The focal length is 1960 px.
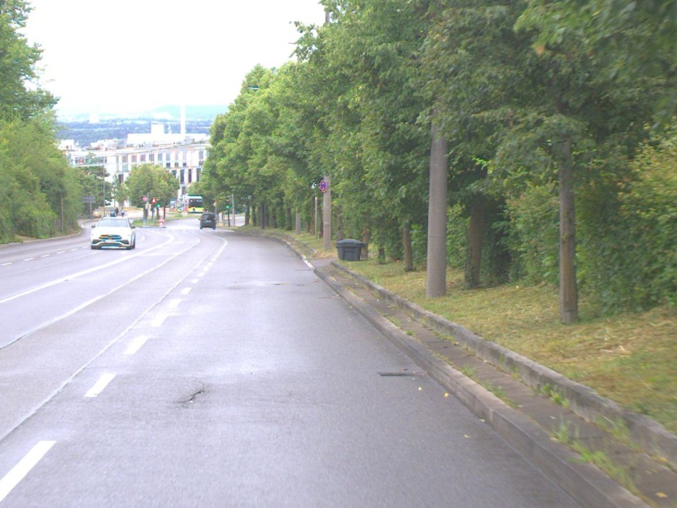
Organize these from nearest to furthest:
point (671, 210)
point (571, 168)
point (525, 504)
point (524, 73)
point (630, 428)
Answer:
point (525, 504) → point (630, 428) → point (671, 210) → point (524, 73) → point (571, 168)

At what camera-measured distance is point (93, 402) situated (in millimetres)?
16549

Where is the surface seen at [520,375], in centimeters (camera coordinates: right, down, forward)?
(161, 107, 1750)

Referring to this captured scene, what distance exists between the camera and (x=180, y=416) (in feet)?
51.0

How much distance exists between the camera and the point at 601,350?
17744mm

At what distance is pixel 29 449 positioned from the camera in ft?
43.1

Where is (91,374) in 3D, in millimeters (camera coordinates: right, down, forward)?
(-2413, 1172, 19122)

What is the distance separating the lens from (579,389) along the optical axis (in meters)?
14.8

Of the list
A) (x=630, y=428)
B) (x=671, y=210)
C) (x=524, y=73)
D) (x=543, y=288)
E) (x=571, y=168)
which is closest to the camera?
(x=630, y=428)

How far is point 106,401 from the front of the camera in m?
16.5

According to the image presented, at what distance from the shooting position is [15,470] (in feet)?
39.8

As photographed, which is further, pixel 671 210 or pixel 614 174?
pixel 614 174

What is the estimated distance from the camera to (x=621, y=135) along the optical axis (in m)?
21.8

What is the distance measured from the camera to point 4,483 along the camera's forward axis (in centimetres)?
1130

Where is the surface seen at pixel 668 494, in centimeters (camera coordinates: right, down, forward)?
(170, 124, 1022)

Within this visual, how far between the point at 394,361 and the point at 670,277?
3.76 metres

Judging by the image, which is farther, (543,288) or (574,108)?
(543,288)

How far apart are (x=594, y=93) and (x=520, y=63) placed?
1.17 m

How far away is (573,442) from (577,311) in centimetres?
870

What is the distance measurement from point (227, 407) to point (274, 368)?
12.9 ft

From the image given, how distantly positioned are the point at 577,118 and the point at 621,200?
2.11m

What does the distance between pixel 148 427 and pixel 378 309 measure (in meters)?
18.7

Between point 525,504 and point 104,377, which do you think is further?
point 104,377
